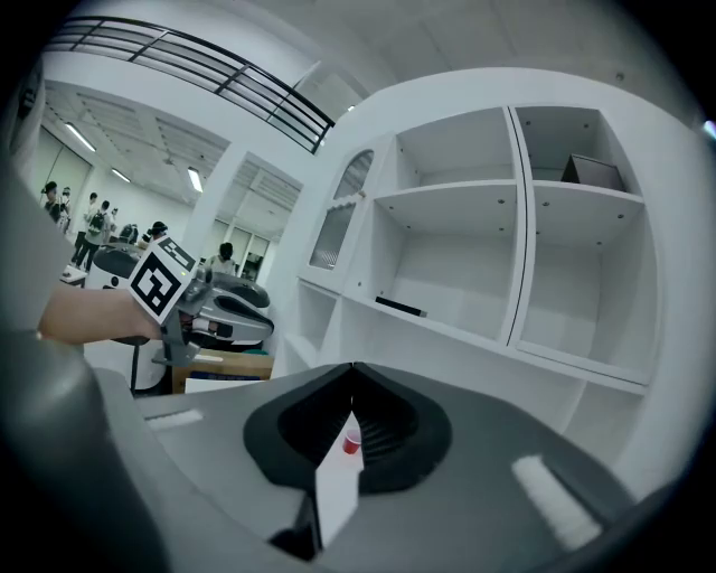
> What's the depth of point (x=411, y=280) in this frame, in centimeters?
I'd say 62.2 centimeters.
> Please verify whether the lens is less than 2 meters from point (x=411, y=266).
Yes.
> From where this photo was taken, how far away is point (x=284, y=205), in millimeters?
Estimated at 2982 millimeters.
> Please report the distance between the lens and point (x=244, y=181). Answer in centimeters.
Looks like 233.1 centimeters.
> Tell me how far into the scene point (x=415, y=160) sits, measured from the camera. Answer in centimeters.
I'd estimate 63.1 centimeters.
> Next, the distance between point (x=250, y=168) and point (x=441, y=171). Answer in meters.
Close to 2.524 meters.
